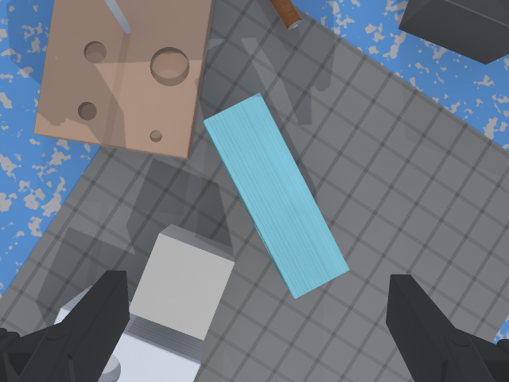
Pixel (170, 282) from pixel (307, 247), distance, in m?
Approx. 0.068 meters

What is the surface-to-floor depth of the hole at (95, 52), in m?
Approx. 0.004 meters

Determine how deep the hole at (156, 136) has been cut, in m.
Approx. 0.003 meters

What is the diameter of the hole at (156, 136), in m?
Approx. 0.007 meters

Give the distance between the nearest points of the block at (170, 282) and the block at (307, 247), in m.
Approx. 0.017 meters

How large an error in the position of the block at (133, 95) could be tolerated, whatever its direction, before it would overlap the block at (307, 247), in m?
Approx. 0.008 meters

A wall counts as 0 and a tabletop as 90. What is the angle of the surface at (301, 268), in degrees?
Approx. 90°

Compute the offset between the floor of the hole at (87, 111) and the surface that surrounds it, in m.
Approx. 0.006 meters

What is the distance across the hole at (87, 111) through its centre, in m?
Approx. 0.010 meters

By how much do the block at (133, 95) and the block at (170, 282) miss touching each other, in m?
Approx. 0.039 meters

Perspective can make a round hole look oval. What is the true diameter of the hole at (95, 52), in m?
Approx. 0.012 meters

